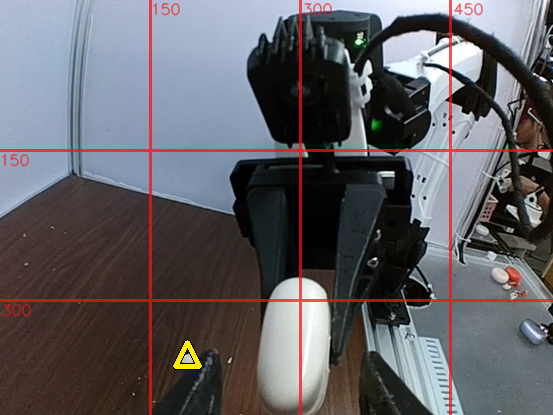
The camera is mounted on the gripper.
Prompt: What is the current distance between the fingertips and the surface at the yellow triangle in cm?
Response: approximately 29.6 cm

